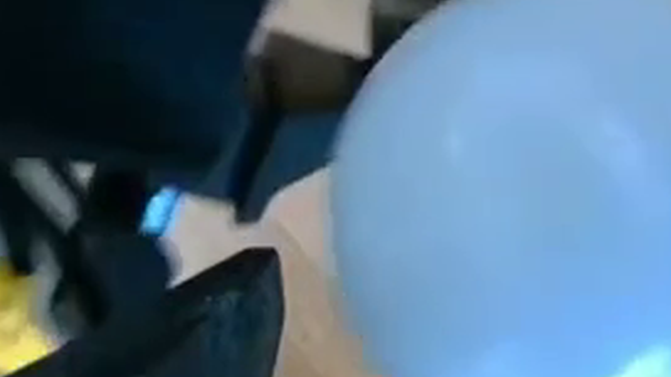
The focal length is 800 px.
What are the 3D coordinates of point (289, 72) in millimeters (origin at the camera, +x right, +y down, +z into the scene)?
(-9, -26, 184)

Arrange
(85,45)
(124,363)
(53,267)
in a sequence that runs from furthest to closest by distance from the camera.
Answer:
(53,267) > (85,45) > (124,363)

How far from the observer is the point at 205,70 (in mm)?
106

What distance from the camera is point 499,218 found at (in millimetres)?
86

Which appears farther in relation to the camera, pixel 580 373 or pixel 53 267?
pixel 53 267

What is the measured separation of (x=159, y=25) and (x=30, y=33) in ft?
0.04

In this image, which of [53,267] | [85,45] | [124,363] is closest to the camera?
[124,363]

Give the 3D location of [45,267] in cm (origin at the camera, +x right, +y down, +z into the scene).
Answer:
(-5.4, 1.5, 16.6)

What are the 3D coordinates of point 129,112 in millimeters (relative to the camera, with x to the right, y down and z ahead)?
(-25, -10, 105)

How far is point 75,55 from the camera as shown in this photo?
0.10 meters

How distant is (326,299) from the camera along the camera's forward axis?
384 mm

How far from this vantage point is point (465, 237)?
8.8 centimetres

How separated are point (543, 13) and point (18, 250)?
0.12 meters

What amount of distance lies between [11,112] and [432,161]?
0.162 feet

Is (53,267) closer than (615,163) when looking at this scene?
No

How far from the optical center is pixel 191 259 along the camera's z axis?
0.44 metres

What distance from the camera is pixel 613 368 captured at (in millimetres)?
83

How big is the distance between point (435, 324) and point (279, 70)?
105 mm

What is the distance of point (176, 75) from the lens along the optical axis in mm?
105

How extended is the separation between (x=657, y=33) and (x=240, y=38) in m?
0.05

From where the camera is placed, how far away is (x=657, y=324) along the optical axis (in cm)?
8.1

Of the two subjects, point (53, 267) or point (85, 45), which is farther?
point (53, 267)

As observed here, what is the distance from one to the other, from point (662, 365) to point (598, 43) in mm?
36
